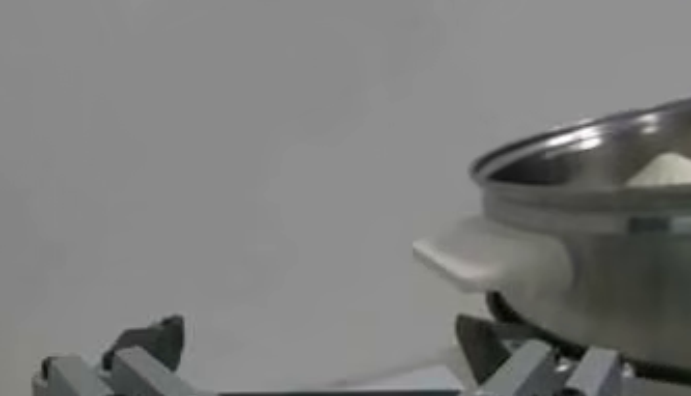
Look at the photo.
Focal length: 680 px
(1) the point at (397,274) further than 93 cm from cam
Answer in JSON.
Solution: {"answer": false}
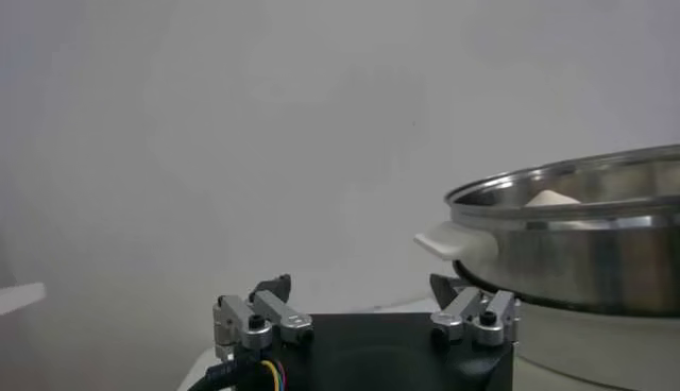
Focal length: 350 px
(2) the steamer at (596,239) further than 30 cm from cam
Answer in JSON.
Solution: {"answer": false}
